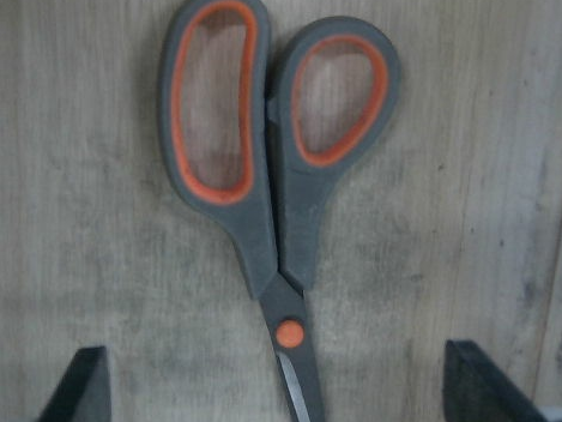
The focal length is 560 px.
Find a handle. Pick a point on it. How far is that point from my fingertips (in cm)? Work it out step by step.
Where the fingertips would meet: at (272, 358), depth ≈ 16.0 cm
Handle: at (307, 174), depth ≈ 18.2 cm
Forward = object depth - fingertip depth = 18.2 - 16.0 = 2.2 cm
Right of the fingertips ≈ 1.3 cm
Down from the fingertips ≈ -5.2 cm
Distance = sqrt(forward^2 + right^2 + down^2) = sqrt(2.2^2 + 1.3^2 + (-5.2)^2) = 5.8 cm
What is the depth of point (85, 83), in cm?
17.8
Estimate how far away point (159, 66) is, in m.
0.18
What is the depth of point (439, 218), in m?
0.20
